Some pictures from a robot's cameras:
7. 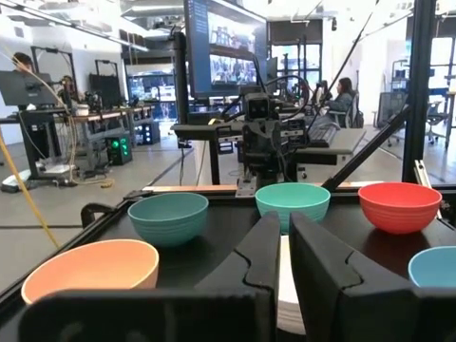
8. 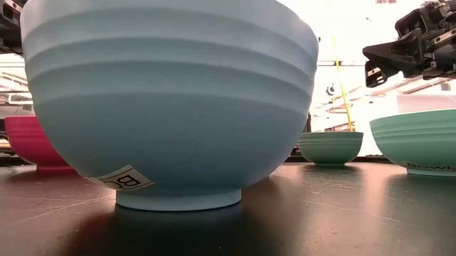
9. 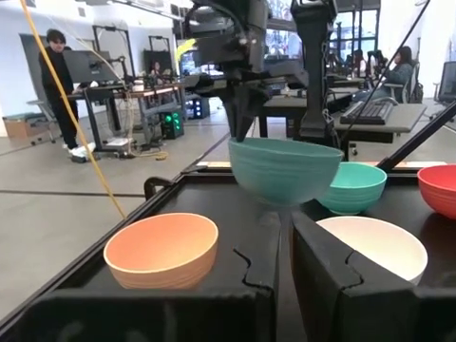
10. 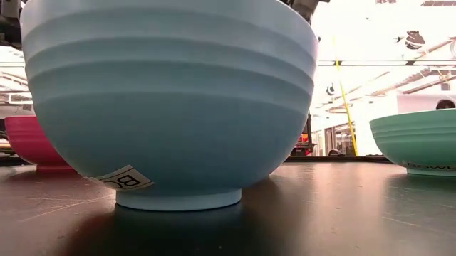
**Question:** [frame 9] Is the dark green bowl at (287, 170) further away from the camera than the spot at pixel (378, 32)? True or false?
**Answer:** false

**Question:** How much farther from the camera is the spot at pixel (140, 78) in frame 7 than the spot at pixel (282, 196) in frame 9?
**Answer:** 536 centimetres

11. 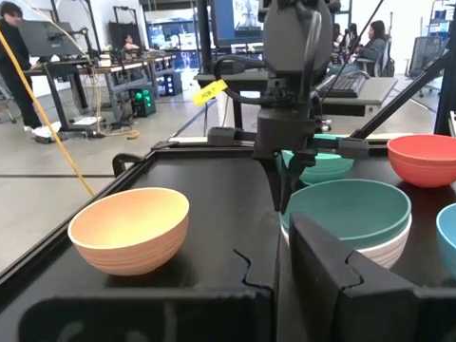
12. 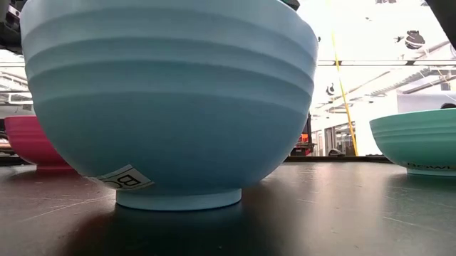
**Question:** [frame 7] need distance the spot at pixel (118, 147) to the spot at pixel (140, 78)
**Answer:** 141 centimetres

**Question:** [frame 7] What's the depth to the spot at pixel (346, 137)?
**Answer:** 133 centimetres

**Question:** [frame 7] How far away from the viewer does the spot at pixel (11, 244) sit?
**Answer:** 271 centimetres

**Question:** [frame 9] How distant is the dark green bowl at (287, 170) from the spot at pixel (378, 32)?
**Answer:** 502 centimetres

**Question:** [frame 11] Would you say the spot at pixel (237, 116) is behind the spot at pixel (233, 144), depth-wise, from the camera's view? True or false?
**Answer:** true

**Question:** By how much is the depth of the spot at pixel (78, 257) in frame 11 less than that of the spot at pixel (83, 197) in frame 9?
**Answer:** 280 centimetres

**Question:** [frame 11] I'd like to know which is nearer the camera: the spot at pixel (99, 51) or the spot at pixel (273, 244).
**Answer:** the spot at pixel (273, 244)

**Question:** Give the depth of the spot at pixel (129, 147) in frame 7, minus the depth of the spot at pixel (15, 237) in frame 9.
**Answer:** 282 centimetres

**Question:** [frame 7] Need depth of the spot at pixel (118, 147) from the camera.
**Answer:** 519 centimetres

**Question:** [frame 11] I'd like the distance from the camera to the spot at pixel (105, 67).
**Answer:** 432 centimetres

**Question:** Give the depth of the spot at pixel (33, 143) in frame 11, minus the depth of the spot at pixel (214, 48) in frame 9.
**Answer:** 398 centimetres

